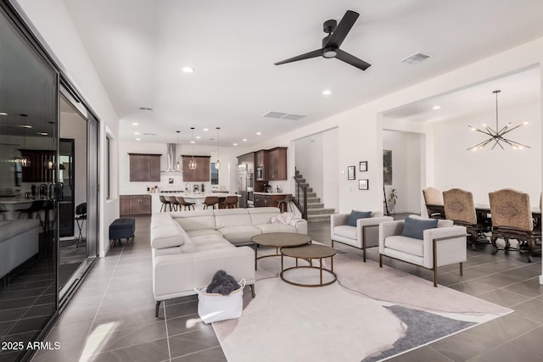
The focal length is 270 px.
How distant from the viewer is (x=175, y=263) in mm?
2621

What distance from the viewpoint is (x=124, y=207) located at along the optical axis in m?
10.3

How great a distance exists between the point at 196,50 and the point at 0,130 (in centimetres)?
244

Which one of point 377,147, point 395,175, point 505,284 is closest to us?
point 505,284

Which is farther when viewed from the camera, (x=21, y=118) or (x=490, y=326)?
(x=490, y=326)

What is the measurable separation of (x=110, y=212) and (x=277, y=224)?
3.54 meters

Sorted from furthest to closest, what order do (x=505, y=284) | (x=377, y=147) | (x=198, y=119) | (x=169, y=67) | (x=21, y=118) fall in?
(x=198, y=119), (x=377, y=147), (x=169, y=67), (x=505, y=284), (x=21, y=118)

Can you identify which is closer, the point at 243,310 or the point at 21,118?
the point at 21,118

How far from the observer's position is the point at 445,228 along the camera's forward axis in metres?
3.48

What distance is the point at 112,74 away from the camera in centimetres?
425

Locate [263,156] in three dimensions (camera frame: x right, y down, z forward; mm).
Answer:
(-312, -951, 10320)

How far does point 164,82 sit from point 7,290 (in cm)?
373

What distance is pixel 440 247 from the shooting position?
11.2ft

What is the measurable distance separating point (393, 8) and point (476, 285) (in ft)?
11.2

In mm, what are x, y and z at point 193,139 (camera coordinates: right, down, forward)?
(-3110, -1648, 10578)

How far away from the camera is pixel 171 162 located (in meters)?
11.4

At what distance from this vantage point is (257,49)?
356cm

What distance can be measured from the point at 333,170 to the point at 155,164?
23.9 feet

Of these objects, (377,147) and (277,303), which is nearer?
(277,303)

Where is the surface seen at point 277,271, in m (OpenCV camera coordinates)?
(0.09, 1.31, 3.86)

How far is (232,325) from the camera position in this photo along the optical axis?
7.82ft

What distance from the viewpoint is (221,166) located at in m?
12.7

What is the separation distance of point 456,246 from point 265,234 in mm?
2653
